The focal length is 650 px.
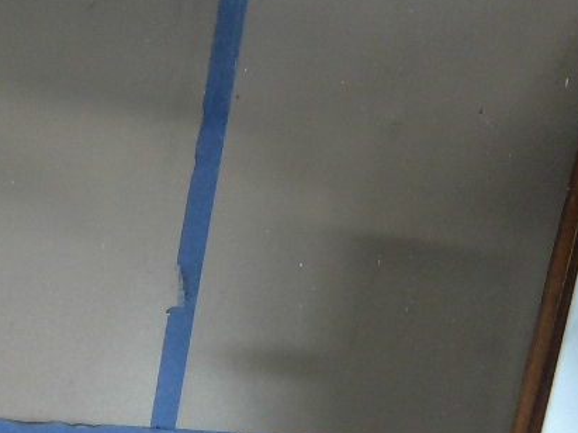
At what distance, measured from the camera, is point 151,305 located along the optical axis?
0.814ft

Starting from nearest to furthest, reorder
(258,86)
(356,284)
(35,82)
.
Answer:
(35,82) < (258,86) < (356,284)

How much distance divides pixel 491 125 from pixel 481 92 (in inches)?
0.59

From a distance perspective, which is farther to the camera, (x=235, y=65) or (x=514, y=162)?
(x=514, y=162)

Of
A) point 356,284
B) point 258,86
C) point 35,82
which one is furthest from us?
point 356,284

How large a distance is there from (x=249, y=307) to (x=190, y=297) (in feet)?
0.079

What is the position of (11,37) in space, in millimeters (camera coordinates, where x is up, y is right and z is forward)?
(60, -93, 224)

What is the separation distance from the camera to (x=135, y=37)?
23.4cm

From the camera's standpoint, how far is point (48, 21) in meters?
0.226

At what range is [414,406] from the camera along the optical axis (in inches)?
11.25

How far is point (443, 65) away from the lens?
0.268 meters

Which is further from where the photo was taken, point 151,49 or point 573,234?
point 573,234

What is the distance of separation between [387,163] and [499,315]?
0.294 ft

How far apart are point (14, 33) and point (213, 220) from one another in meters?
0.093

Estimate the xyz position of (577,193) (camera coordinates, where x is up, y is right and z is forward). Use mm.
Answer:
(10, 126, 284)

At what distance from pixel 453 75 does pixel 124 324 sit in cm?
16.5

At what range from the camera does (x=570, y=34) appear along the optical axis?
281mm

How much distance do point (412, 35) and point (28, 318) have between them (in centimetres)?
18.3

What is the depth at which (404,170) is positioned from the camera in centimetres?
26.9

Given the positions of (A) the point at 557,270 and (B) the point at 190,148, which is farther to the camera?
(A) the point at 557,270

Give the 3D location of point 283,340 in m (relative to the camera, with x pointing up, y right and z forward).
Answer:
(-0.051, -0.002, 0.265)

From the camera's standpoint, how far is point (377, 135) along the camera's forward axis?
0.264 meters

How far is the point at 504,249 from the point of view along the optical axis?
28.7 centimetres
